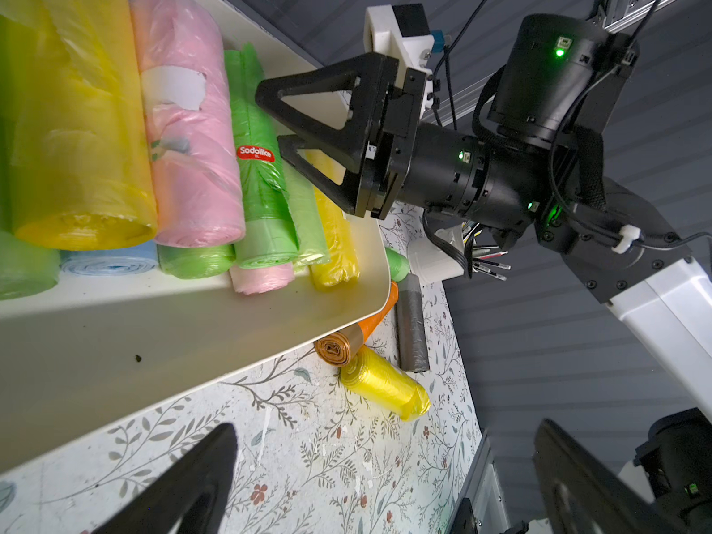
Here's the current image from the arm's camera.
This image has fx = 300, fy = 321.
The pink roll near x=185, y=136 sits 7 inches from the camera.
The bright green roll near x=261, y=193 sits 9 inches from the camera.
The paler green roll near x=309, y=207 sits 12 inches from the camera.
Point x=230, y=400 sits 10 inches from the camera.
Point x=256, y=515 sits 10 inches from the camera.
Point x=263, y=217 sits 9 inches from the camera.
